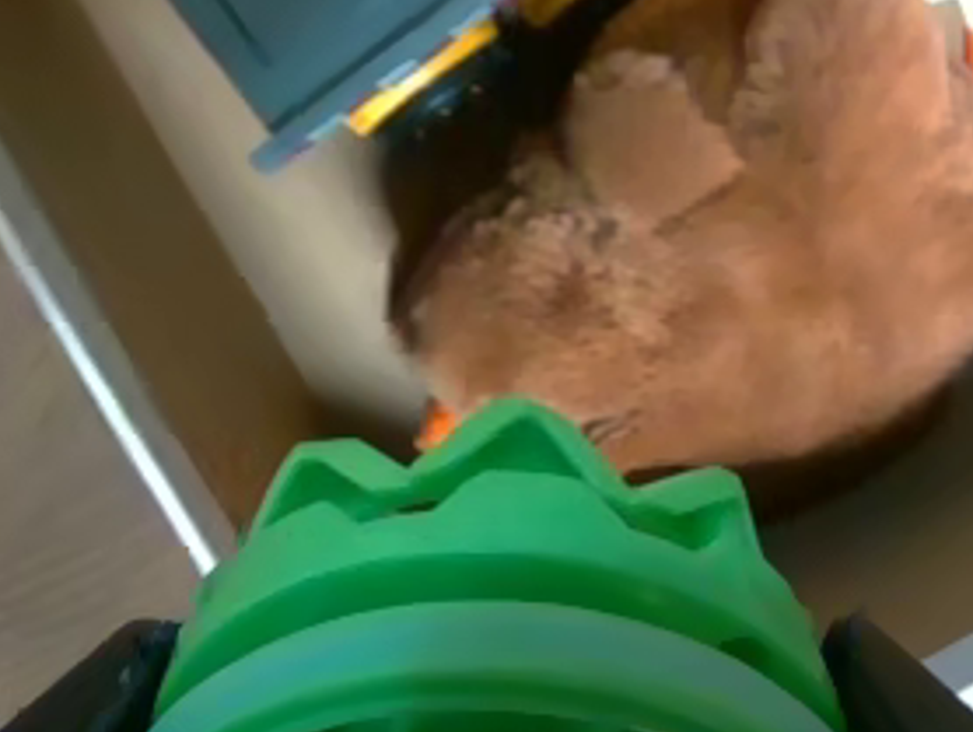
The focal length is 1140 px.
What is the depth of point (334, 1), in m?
0.184
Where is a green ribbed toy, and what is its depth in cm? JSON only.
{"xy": [495, 702], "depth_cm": 6.5}
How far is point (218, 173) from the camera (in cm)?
25.3
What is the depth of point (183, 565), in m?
0.265
